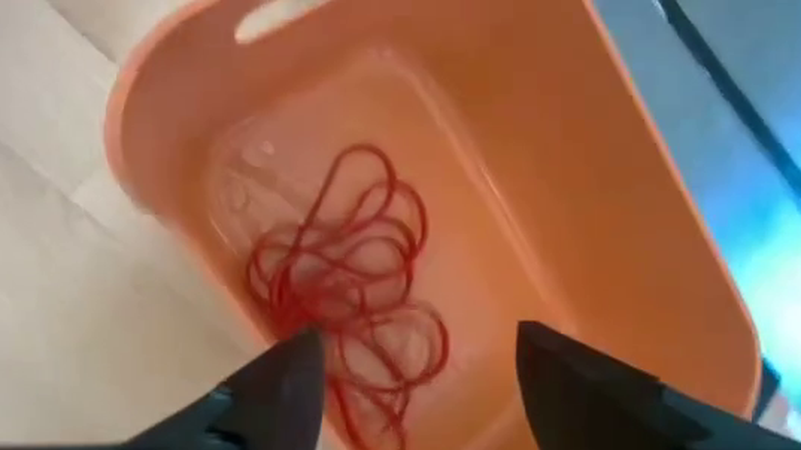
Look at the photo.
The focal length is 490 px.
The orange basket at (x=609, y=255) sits 5 inches from the gripper's fingertips.
